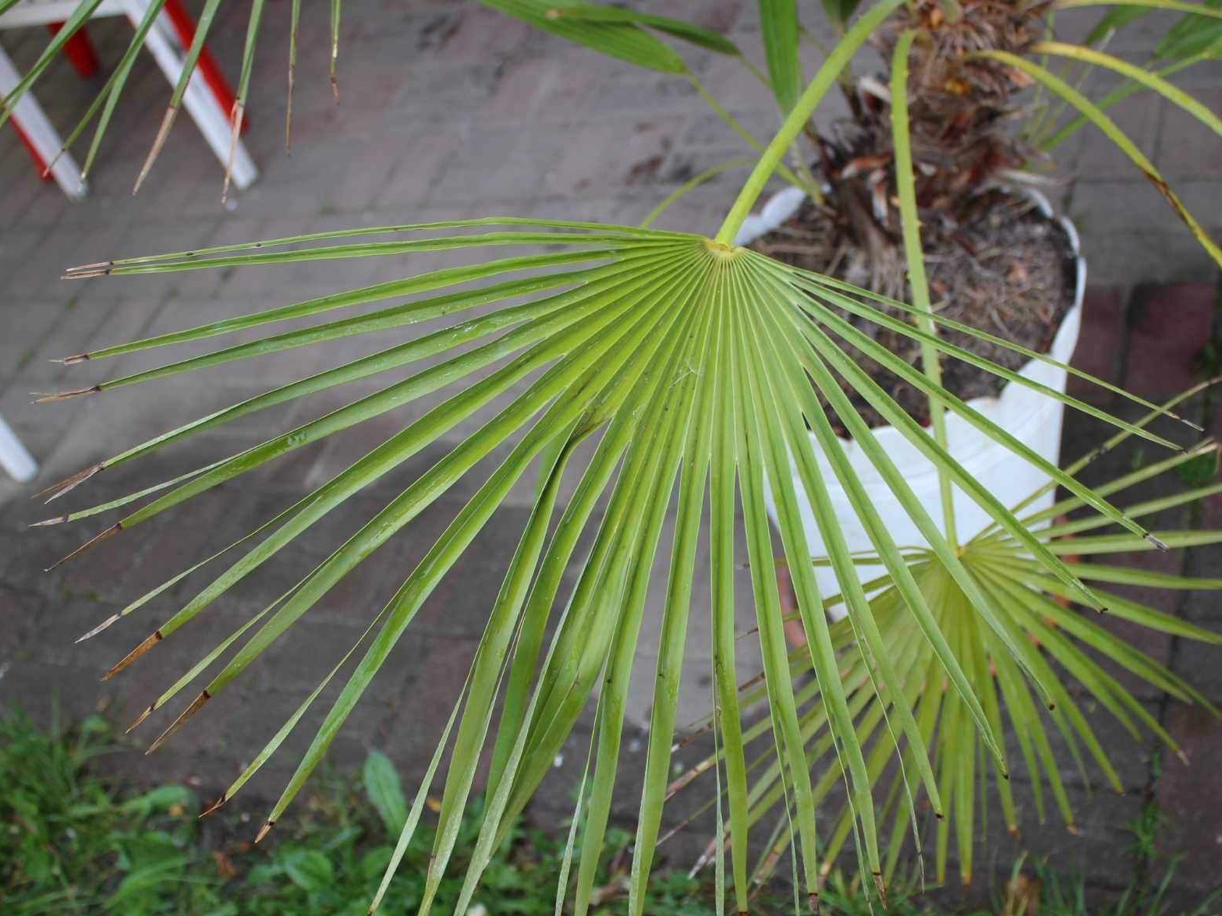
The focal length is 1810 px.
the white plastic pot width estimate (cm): 38
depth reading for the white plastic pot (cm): 162
